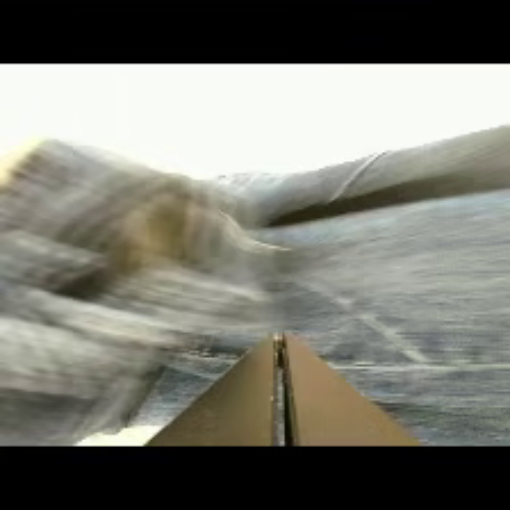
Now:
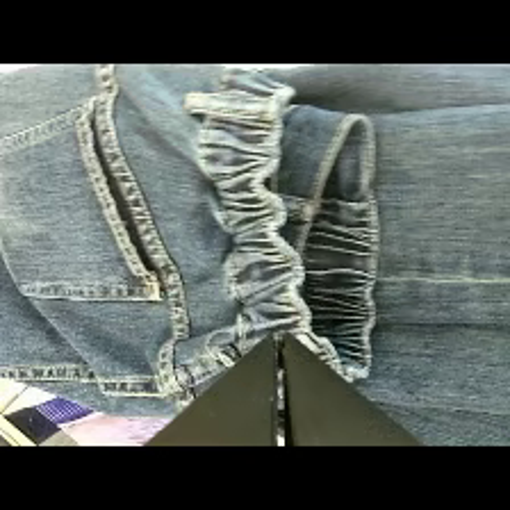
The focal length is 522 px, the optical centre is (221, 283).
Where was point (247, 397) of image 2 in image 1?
on the gripper
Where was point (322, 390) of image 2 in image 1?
on the gripper
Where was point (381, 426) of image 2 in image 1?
on the gripper
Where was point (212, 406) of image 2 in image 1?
on the gripper
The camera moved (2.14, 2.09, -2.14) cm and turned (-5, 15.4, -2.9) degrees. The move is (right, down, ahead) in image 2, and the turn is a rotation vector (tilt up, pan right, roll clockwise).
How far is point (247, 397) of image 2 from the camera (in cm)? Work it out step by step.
Same point in image 1: it moves with the camera, so can't triangulate
Depth by eye ≈ 11.9 cm
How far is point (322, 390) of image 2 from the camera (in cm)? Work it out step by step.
Same point in image 1: it moves with the camera, so can't triangulate
Depth by eye ≈ 12.3 cm
